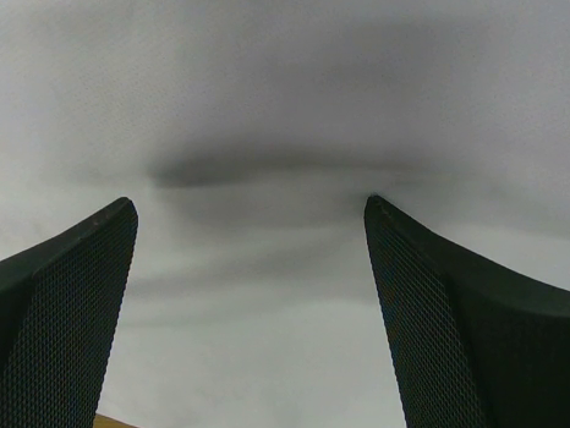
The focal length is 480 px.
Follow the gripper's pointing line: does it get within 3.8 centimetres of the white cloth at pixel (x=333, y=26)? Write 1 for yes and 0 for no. 0
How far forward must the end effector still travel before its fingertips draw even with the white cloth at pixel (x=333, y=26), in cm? 2.2
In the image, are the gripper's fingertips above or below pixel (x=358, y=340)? above
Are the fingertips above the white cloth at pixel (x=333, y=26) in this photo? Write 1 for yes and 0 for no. 0
